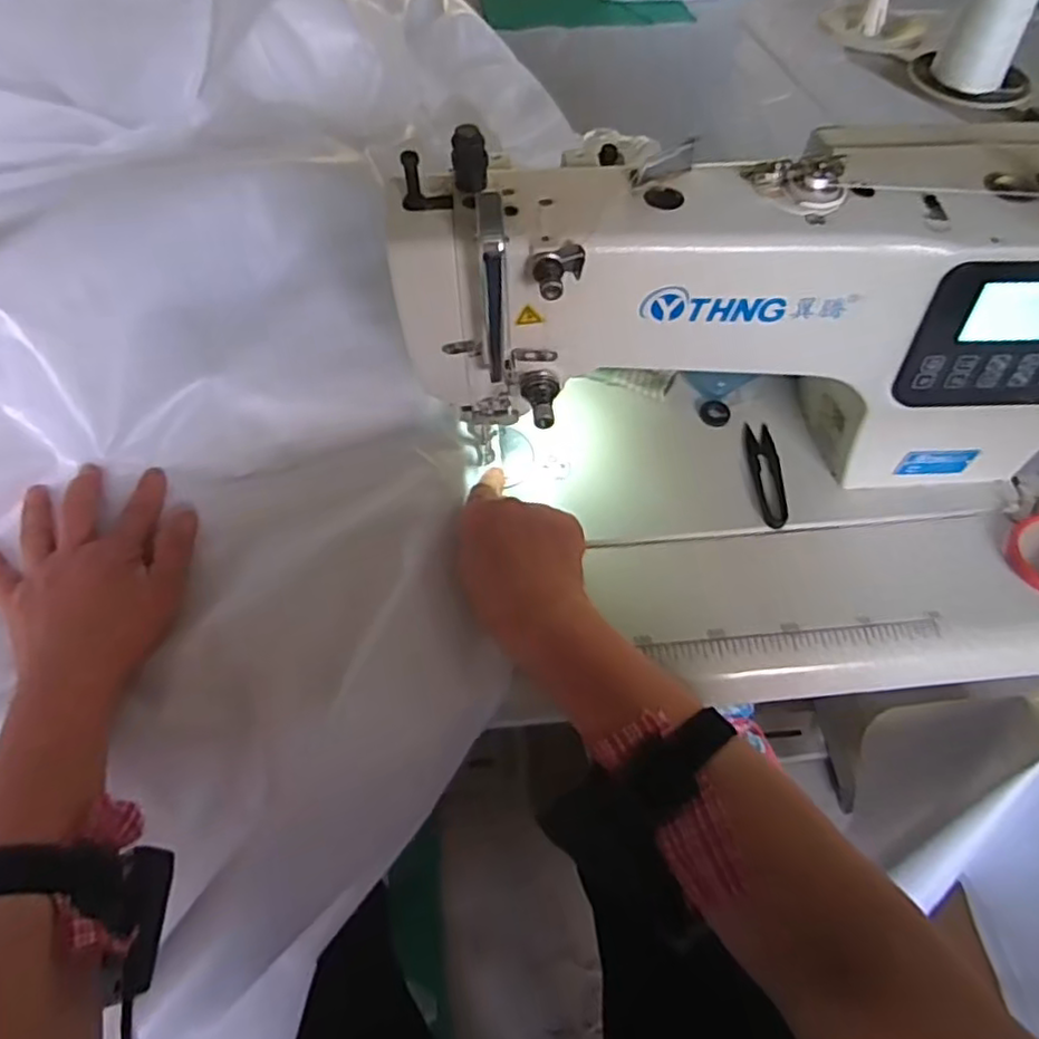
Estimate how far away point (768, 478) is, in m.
0.567
